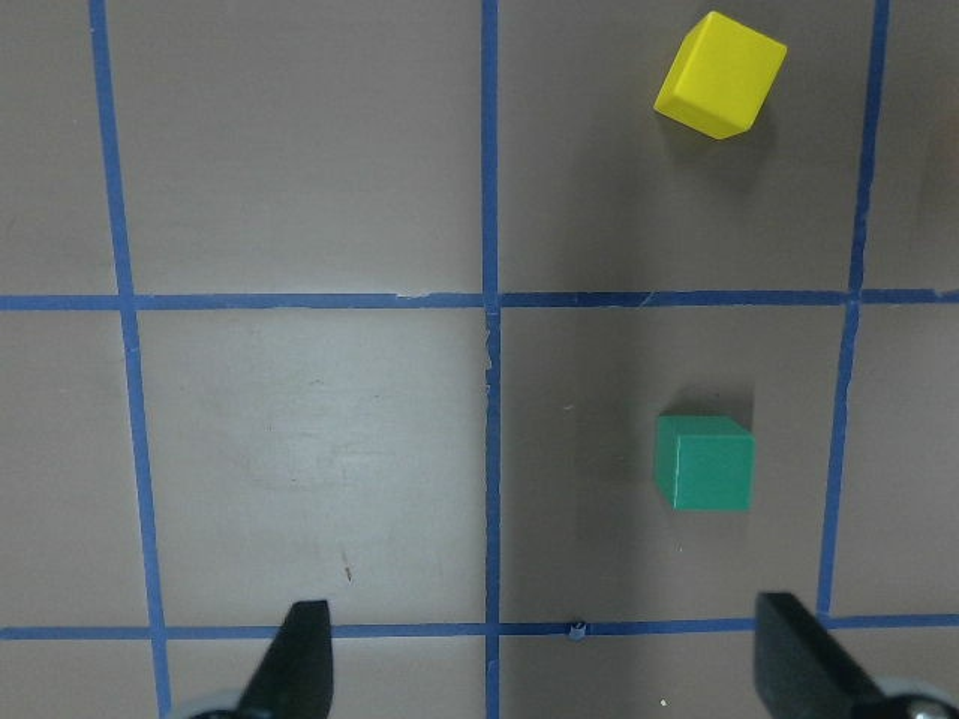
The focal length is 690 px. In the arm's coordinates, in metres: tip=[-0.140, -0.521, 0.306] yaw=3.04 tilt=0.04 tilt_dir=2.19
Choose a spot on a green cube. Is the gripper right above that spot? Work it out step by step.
Green cube: at (705, 453)
Going straight down, the gripper lands at: (494, 383)
Gap right in the image ≈ 0.128 m
Gap up in the image ≈ -0.039 m
Image right, in the arm's axes = (cos(yaw), sin(yaw)) = (cos(3.04), sin(3.04)) = (-0.995, 0.101)
Image up, in the arm's axes = (-sin(yaw), cos(yaw)) = (-0.101, -0.995)
Move = gap right · image right + gap up · image up = 0.128 · (-0.995, 0.101) + (-0.039) · (-0.101, -0.995) = (-0.123, 0.052) m
Target = tip + move = (-0.140, -0.521) + (-0.123, 0.052) = (-0.263, -0.469) m
Length of the move = √((-0.123)² + 0.052²) = 0.134 m
Lined up (within 0.02 m)? 0.134 ≥ 0.02, so no
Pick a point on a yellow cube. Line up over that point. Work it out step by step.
Yellow cube: at (727, 63)
Going straight down, the gripper lands at: (494, 383)
Gap right in the image ≈ 0.131 m
Gap up in the image ≈ 0.187 m
Image right, in the arm's axes = (cos(yaw), sin(yaw)) = (cos(3.04), sin(3.04)) = (-0.995, 0.101)
Image up, in the arm's axes = (-sin(yaw), cos(yaw)) = (-0.101, -0.995)
Move = gap right · image right + gap up · image up = 0.131 · (-0.995, 0.101) + 0.187 · (-0.101, -0.995) = (-0.149, -0.173) m
Target = tip + move = (-0.140, -0.521) + (-0.149, -0.173) = (-0.289, -0.694) m
Length of the move = √((-0.149)² + (-0.173)²) = 0.228 m
Lined up to begin with (within 0.02 m)? 0.228 ≥ 0.02, so no
